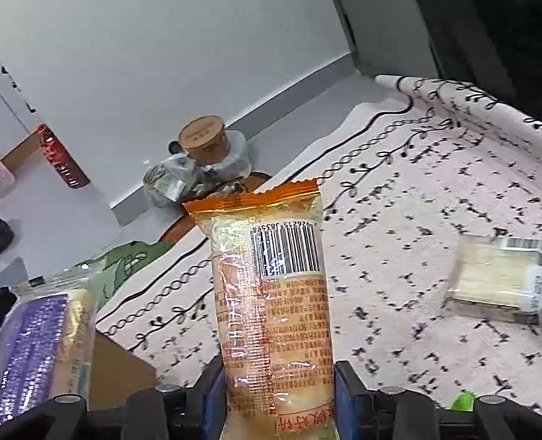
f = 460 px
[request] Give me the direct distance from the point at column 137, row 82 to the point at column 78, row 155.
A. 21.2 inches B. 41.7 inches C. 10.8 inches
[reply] C.
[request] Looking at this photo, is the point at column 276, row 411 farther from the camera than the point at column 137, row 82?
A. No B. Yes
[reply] A.
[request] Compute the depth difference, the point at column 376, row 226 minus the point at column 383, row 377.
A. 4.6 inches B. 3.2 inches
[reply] B.
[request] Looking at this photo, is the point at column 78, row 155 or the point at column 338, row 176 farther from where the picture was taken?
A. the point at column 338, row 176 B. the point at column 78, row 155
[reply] B.
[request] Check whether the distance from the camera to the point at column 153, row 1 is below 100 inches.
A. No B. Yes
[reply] B.
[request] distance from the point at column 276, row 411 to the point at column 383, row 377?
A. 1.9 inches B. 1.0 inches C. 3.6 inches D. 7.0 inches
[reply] D.
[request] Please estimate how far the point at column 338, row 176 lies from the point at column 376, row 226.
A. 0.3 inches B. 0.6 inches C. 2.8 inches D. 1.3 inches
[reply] C.
